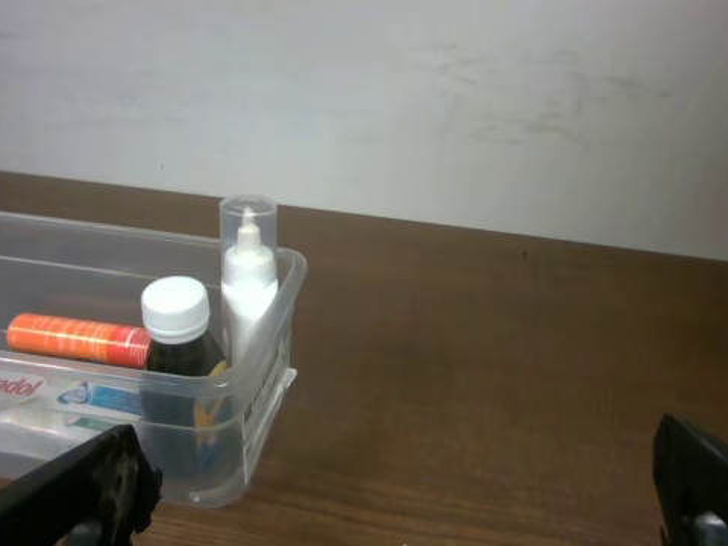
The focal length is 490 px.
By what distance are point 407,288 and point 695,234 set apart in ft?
1.232

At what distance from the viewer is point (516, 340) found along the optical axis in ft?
1.365

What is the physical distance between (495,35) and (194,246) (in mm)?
390

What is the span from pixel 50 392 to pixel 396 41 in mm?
456

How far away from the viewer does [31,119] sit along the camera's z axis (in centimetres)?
62.9

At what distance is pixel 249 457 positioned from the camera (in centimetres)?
26.7

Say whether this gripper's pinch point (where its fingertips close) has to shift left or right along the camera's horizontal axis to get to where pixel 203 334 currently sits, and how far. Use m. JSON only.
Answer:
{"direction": "left", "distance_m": 0.082}

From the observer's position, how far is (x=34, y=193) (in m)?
0.612

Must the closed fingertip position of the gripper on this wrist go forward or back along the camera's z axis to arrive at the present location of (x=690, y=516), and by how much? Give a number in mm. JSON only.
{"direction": "back", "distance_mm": 20}

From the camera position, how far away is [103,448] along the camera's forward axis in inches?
3.30

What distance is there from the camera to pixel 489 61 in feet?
1.719

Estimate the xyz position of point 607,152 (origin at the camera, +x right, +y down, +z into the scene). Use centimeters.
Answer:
(27.8, -13.7, 54.8)

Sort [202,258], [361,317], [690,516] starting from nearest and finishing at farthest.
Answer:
[690,516] → [202,258] → [361,317]

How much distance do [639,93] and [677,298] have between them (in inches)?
8.75

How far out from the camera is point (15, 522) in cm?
6.6

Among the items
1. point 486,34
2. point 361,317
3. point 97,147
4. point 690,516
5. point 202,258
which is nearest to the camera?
point 690,516

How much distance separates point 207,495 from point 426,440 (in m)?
0.135

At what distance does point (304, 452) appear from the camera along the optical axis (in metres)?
0.302

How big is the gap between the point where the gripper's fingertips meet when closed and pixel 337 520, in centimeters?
19.7

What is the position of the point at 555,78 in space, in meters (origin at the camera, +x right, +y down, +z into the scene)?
(0.208, -0.210, 0.521)

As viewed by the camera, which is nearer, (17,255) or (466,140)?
(17,255)

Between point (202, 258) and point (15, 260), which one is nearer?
point (202, 258)

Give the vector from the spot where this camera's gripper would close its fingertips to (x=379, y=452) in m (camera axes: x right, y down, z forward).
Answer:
(0.007, 0.077, 0.210)

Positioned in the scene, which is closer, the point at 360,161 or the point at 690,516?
the point at 690,516

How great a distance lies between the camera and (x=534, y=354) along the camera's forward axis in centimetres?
40.1

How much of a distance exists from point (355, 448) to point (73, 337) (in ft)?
0.678

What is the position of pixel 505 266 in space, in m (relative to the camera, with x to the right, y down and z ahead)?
(0.155, -0.007, 0.532)
